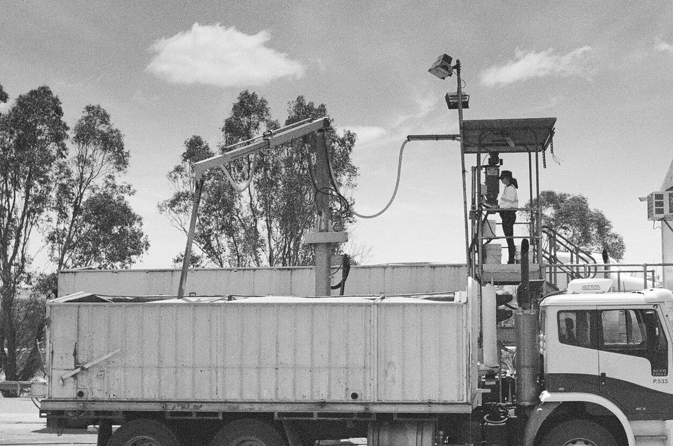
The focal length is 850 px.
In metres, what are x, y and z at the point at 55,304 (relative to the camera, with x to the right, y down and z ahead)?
(-3.66, 1.06, 11.43)

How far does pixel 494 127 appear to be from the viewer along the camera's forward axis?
15.2 m

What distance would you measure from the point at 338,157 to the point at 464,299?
22.1 meters

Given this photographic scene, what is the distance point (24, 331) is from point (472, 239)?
25367 millimetres

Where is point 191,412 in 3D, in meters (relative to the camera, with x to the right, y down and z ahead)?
(-1.83, 2.41, 10.99)

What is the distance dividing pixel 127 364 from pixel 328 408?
8.77ft

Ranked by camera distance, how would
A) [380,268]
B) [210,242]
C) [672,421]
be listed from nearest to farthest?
[672,421]
[380,268]
[210,242]

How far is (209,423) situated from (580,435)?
476 cm

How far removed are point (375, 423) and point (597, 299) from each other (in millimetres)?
3279

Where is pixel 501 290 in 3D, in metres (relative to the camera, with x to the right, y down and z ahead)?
(2.96, 1.20, 14.98)

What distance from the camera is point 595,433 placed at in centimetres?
1043

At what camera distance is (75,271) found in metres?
23.2

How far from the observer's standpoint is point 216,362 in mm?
10977

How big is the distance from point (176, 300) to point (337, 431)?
273 cm

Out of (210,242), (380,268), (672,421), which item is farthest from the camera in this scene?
(210,242)

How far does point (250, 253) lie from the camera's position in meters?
32.3

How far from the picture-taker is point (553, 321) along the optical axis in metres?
10.8

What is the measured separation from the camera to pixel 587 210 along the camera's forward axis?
52.9m

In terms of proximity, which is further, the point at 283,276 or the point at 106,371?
the point at 283,276

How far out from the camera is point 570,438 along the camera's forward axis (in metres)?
10.5

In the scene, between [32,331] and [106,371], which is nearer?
[106,371]

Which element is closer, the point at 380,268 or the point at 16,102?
the point at 380,268

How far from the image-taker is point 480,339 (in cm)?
1123
